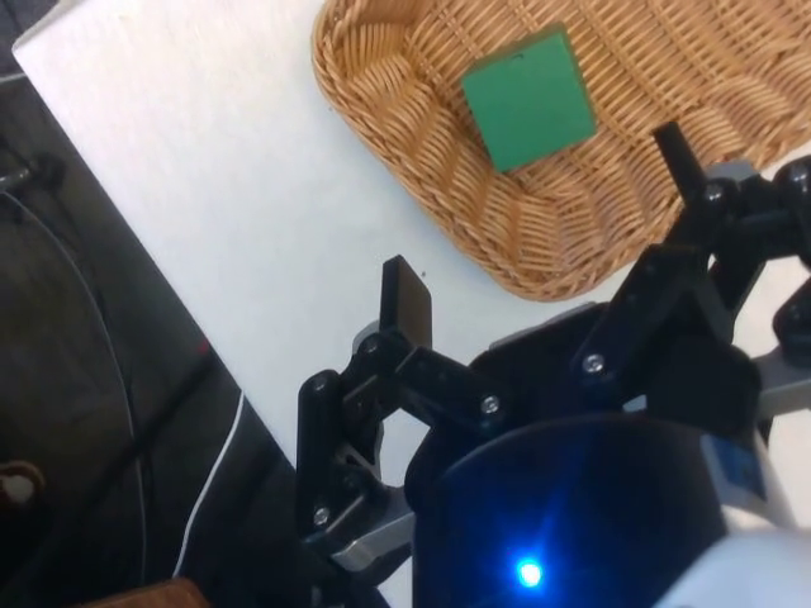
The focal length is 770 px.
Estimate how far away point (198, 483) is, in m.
1.514
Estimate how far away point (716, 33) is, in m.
0.383
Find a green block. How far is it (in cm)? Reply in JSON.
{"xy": [529, 99], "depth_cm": 36.0}
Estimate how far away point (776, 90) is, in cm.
36.8
